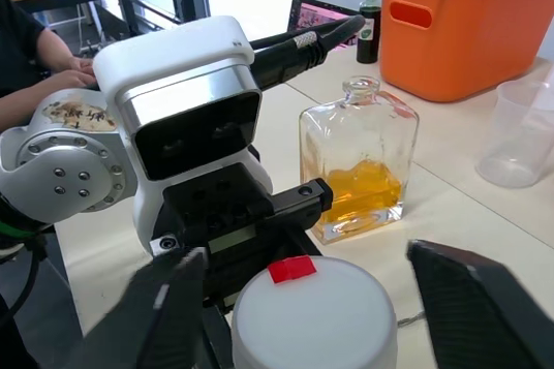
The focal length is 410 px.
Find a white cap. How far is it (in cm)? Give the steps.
Position in the image: (316, 313)
Opposite edges: (233, 347), (396, 347)
Apparent size = 396 - 233 = 163 px
Actual size ≈ 3.6 cm
Depth = focal length * actual size / apparent size = 410 * 3.6 / 163 = 9.1 cm
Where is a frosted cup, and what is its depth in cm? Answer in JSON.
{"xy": [517, 139], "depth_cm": 40.5}
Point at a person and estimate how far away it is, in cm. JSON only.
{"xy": [0, 44], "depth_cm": 93.1}
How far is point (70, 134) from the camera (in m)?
0.202
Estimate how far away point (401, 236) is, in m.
0.392
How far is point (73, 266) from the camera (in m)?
0.381
